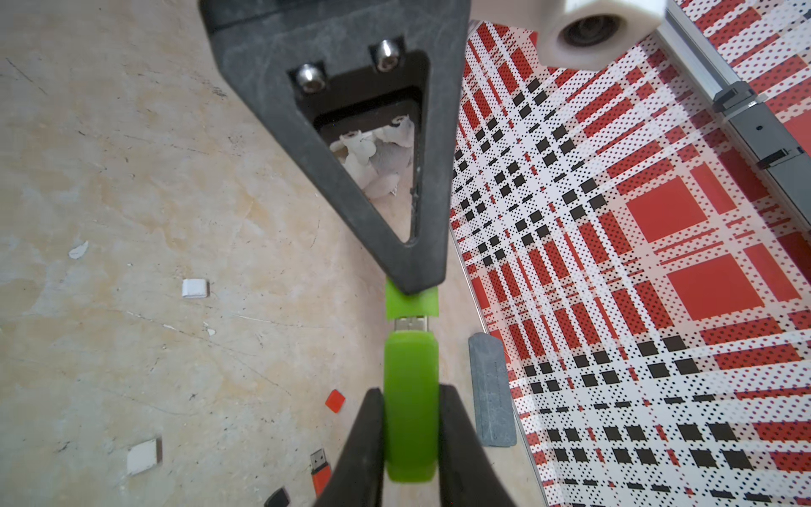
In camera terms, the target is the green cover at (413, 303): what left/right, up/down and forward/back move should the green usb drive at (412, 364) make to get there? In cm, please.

right: 0.0 centimetres, up: 1.8 centimetres and forward: 0.1 centimetres

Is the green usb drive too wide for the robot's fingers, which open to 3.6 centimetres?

no

